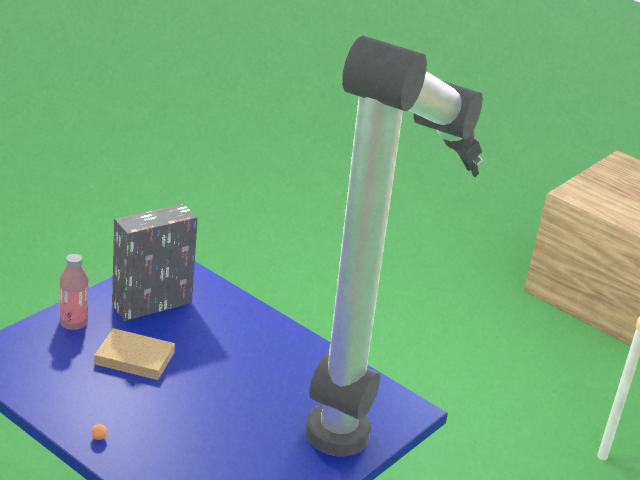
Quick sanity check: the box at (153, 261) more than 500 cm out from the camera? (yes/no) no
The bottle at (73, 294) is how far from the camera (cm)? 236
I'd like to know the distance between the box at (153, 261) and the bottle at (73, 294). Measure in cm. 17
